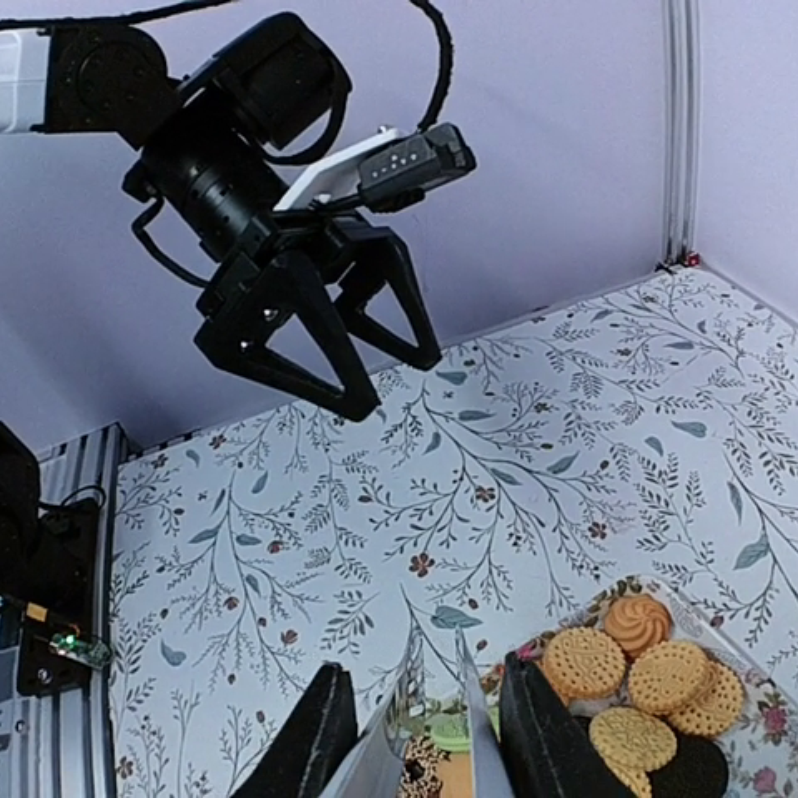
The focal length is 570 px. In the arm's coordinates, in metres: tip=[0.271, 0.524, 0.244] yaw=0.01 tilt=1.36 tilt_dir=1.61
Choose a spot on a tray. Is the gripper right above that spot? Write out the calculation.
Tray: pixel (778, 752)
Spot straight below the gripper: below the picture
Offset right in the picture: about 0.163 m
Offset up in the picture: about 0.015 m
Picture right, in the arm's axes = (cos(yaw), sin(yaw)) = (cos(0.01), sin(0.01)) = (1.000, 0.010)
Picture up, in the arm's axes = (-sin(yaw), cos(yaw)) = (-0.010, 1.000)
Move = offset right * picture right + offset up * picture up = 0.163 * (1.000, 0.010) + 0.015 * (-0.010, 1.000) = (0.163, 0.017) m
Goal = tip + move = (0.271, 0.524) + (0.163, 0.017) = (0.434, 0.541) m
Length of the move = sqrt(0.163^2 + 0.017^2) = 0.164 m
Lined up (within 0.02 m)? 0.164 >= 0.02, so no
